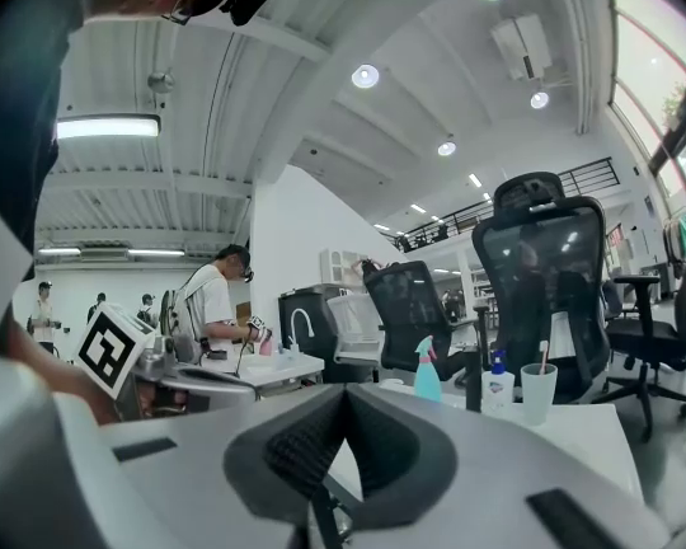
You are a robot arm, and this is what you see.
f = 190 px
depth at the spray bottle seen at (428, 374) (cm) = 46
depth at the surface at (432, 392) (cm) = 44
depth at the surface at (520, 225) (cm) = 53
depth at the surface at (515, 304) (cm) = 57
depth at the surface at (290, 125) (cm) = 139
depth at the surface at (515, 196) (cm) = 55
